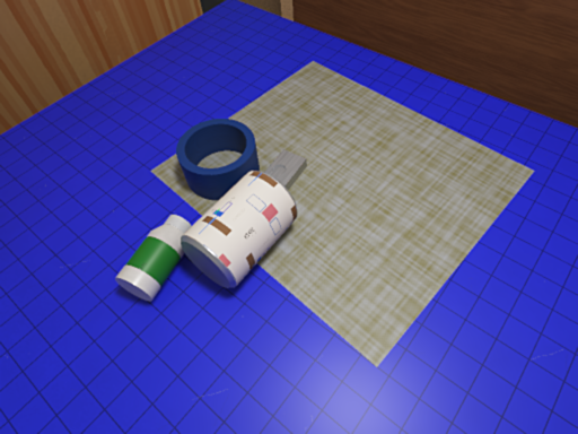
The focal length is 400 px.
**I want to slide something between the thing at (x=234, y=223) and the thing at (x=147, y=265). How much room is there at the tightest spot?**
approx. 0.007 meters

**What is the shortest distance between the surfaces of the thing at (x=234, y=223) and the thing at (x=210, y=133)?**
approx. 0.017 meters

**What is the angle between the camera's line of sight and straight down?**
approx. 36°

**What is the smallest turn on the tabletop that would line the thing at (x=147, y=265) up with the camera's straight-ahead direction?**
approx. 28°

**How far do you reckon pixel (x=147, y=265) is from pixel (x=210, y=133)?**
approx. 0.199 meters

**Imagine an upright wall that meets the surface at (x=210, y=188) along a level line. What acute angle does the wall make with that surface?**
approx. 0°

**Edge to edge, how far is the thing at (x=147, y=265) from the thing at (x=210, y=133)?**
approx. 0.053 meters

